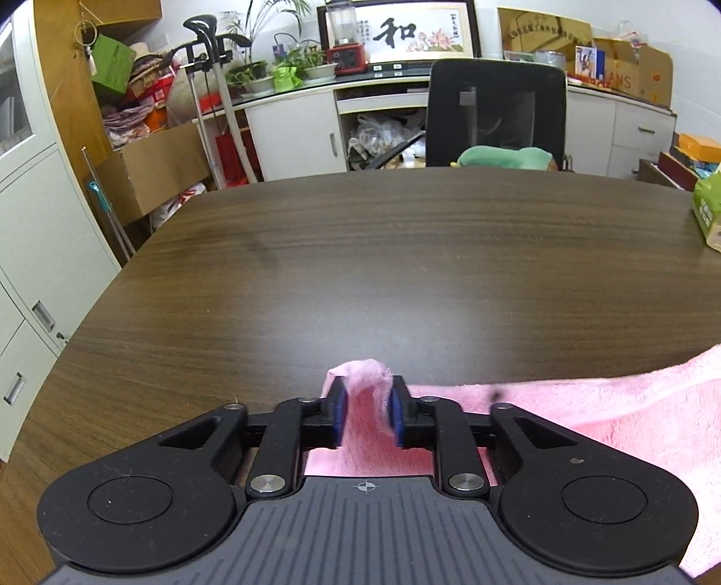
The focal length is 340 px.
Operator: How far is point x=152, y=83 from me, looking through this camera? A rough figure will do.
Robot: approx. 132 cm
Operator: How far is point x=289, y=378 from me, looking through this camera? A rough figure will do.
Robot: approx. 22 cm
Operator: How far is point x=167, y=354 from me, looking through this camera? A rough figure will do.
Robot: approx. 25 cm
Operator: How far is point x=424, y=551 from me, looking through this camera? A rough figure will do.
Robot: approx. 4 cm
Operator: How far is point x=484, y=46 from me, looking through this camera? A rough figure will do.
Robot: approx. 135 cm
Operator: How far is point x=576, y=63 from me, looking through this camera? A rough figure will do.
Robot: approx. 112 cm
